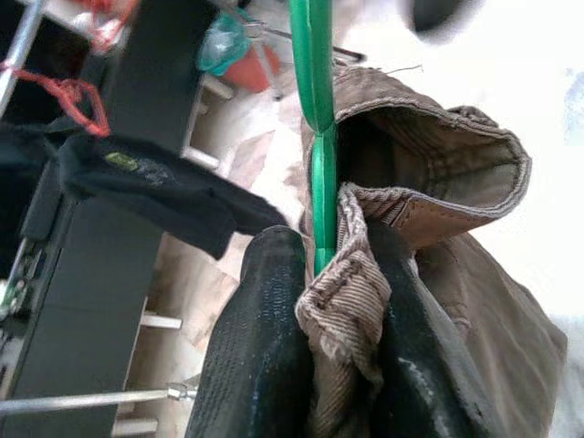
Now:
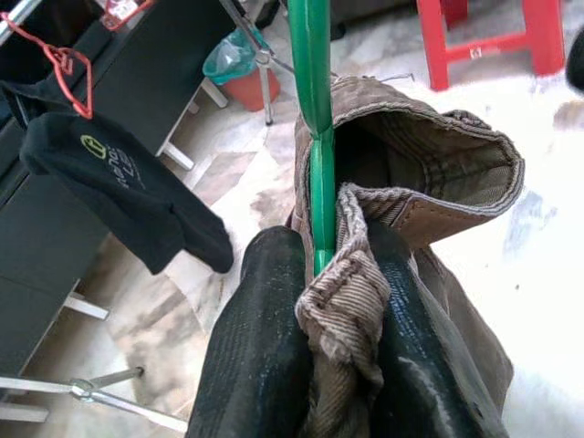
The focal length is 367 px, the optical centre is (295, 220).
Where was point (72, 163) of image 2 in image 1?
[106, 180]
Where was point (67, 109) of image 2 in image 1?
[84, 130]
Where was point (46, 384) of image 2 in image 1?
[148, 393]
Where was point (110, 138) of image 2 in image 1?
[135, 150]
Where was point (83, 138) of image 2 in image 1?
[110, 156]
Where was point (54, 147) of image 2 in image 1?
[85, 167]
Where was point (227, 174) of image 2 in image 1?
[253, 160]
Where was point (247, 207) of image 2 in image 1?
[281, 186]
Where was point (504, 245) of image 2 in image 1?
[561, 137]
